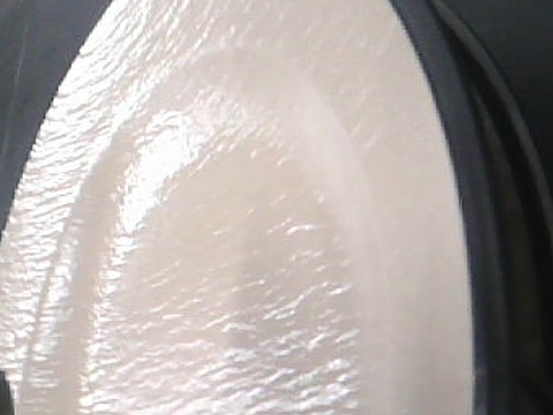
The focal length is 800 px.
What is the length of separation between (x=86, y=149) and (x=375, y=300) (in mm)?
150

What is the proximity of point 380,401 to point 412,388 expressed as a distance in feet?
0.039

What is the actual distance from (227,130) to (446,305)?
4.44 inches

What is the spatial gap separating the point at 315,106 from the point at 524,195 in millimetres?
42

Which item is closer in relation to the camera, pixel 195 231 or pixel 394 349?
pixel 394 349

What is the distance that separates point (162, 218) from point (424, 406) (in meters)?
0.138

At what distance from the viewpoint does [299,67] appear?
0.523ft

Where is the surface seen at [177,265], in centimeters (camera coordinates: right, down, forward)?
(-2.7, 1.6, 22.1)

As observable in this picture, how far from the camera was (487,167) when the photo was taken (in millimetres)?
100

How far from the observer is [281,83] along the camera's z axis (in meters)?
0.170

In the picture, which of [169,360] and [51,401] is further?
[51,401]

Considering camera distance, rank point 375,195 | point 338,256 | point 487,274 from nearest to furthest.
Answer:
point 487,274, point 375,195, point 338,256

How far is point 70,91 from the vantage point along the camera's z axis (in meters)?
0.252

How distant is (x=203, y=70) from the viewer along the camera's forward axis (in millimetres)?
211

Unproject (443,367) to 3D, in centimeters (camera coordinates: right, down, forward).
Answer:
(2.0, 2.0, 10.0)

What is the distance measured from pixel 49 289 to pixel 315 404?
0.134 m

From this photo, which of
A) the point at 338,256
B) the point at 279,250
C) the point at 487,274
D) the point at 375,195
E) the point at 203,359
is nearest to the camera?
the point at 487,274

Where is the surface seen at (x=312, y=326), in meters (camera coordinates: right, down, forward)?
(0.007, 0.024, 0.159)

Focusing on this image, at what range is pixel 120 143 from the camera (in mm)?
242

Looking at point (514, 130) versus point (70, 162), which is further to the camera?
point (70, 162)

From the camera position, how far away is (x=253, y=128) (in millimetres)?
191

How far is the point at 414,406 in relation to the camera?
0.106 meters

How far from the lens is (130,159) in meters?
0.241
